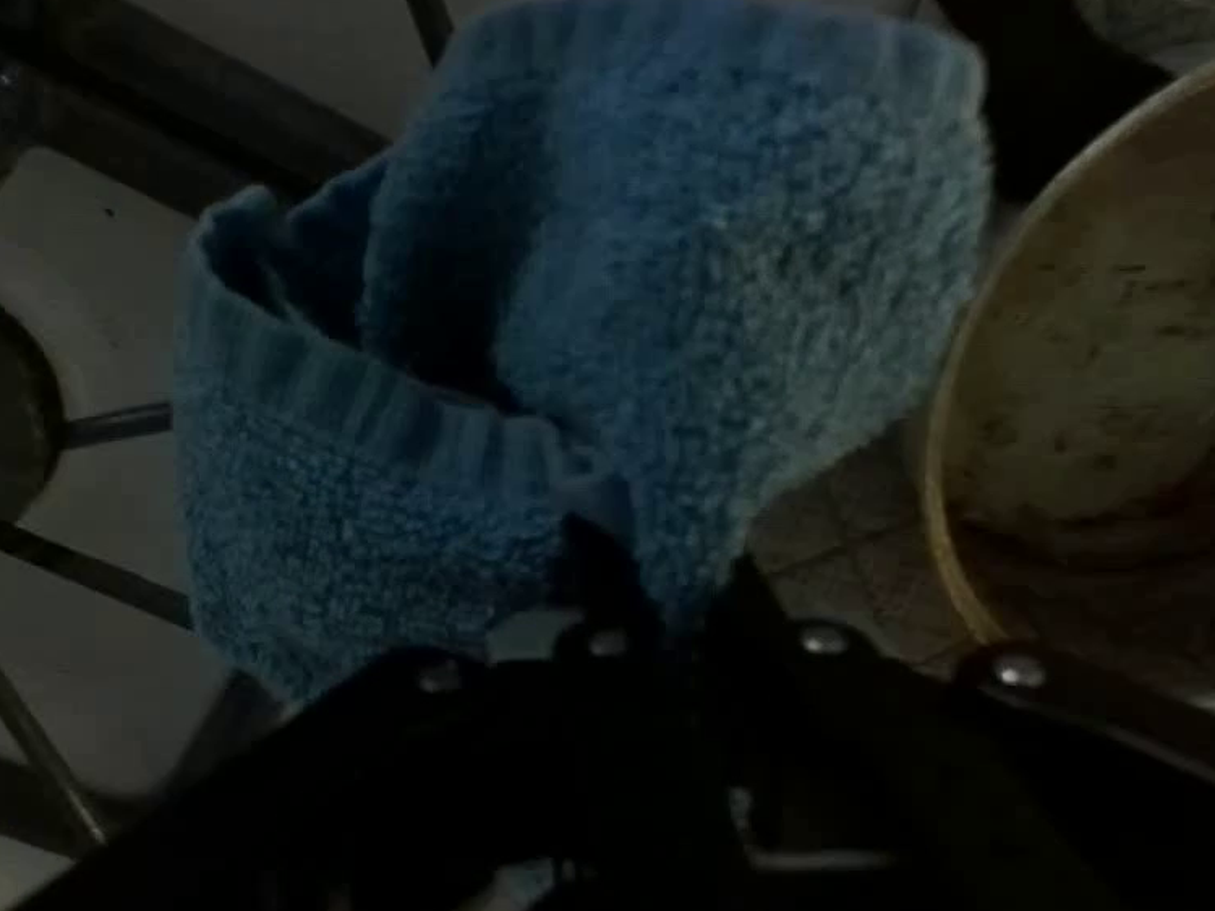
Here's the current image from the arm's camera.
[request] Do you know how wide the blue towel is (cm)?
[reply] 6.4 cm
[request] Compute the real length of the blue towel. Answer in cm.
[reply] 10.2 cm
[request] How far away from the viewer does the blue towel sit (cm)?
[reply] 13.6 cm
